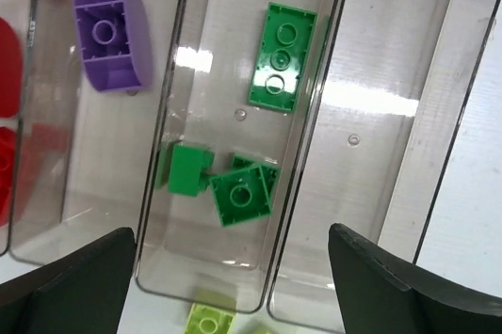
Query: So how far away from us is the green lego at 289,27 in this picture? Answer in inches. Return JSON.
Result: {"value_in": 9}
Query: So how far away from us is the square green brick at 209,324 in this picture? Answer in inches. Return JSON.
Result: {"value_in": 11}
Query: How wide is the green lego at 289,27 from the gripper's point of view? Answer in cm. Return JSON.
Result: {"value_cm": 3}
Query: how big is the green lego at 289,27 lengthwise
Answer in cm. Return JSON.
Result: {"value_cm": 6}
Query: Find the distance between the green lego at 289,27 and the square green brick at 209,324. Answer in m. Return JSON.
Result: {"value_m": 0.21}
